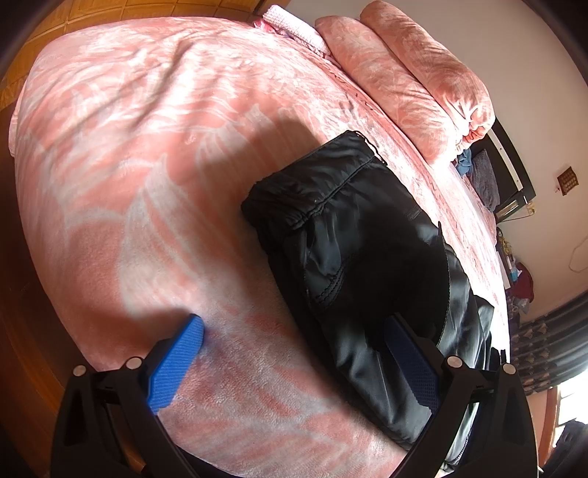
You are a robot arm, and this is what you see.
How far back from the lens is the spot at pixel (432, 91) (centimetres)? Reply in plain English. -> About 45 centimeters.
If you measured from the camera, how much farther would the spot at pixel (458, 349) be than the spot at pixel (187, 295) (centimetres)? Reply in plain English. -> My estimate is 5 centimeters.
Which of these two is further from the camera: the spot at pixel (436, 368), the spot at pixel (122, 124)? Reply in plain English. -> The spot at pixel (122, 124), I'd say.
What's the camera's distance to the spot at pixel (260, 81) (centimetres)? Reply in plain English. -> 23 centimeters, roughly.
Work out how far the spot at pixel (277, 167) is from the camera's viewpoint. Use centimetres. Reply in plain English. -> It's about 18 centimeters away.
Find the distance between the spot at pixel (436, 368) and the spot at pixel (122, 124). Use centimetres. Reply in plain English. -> About 24 centimeters.
